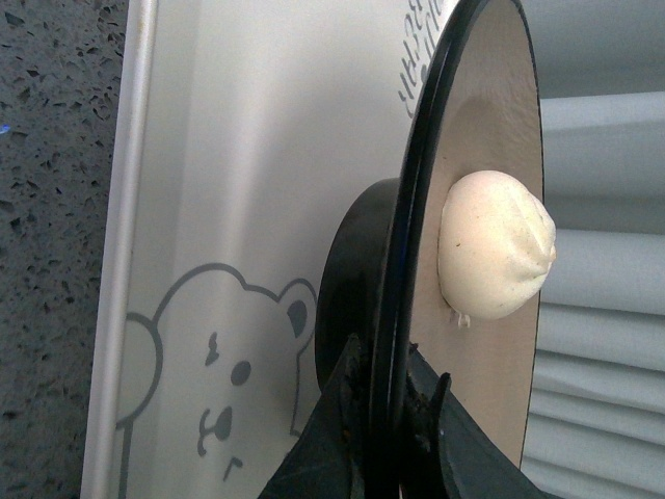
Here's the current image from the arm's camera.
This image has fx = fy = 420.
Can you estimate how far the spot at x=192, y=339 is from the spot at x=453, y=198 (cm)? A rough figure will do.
10 centimeters

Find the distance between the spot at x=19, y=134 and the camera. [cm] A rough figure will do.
9 centimeters

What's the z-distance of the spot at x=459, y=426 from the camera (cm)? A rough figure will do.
7 centimeters

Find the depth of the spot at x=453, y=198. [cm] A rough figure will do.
15 centimeters

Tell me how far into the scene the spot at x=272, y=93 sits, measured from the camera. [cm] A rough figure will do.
14 centimeters

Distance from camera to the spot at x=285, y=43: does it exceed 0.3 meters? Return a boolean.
false

